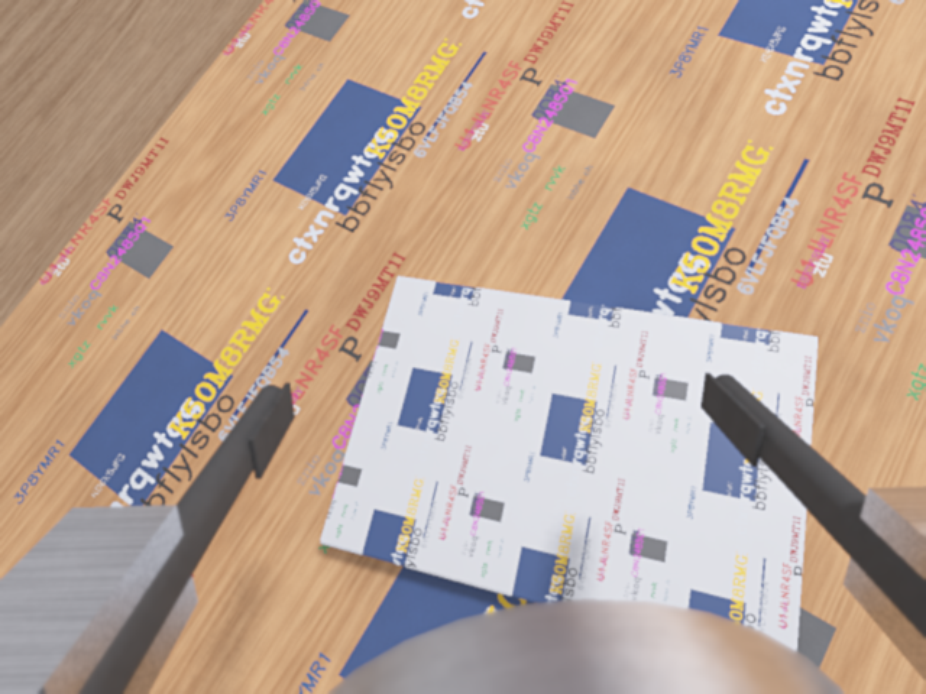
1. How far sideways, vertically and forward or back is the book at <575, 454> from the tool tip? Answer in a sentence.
The gripper-frame move from the fingertips to the book at <575, 454> is 1.5 inches right, 2.4 inches down and 2.7 inches forward.
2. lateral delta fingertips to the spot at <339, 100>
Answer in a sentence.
Centering the tool tip on the spot at <339, 100> calls for a sideways translation of 3.1 inches left.
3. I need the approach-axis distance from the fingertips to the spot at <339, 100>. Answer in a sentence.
Along the tool axis, the spot at <339, 100> sits beyond the tool tip by 9.3 inches.
